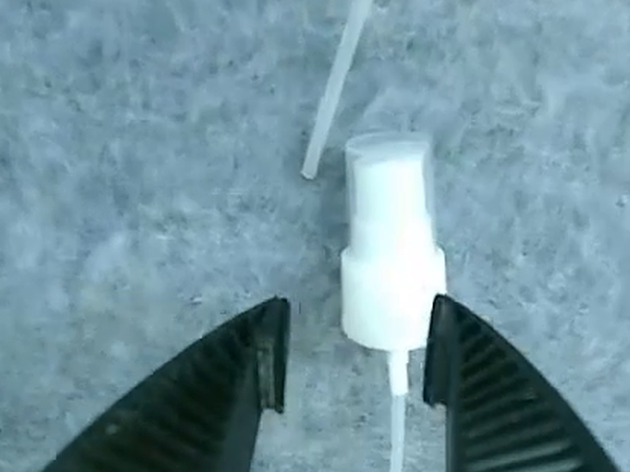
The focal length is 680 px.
<question>Does the camera see point column 518, row 443 at a greater distance than point column 450, row 120? Reply YES or NO.</question>
<answer>NO.</answer>
<question>What's the depth to point column 342, row 431? Answer in millimeters. Spell it out.</question>
<answer>One hundred seventy-eight millimetres.</answer>
<question>Check which of point column 205, row 43 and point column 234, row 402 is farther from the camera.</question>
<answer>Point column 205, row 43.</answer>
